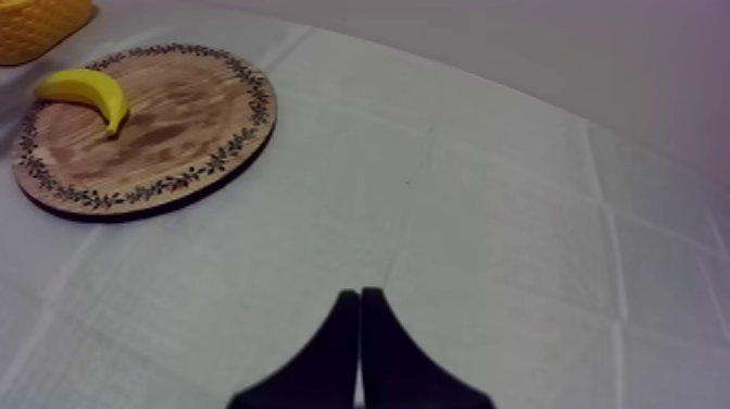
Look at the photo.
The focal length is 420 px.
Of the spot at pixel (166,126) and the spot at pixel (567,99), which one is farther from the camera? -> spot at pixel (567,99)
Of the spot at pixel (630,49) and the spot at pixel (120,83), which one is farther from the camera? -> spot at pixel (630,49)
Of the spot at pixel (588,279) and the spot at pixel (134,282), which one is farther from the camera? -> spot at pixel (588,279)
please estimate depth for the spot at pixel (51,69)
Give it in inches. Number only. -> 16.4
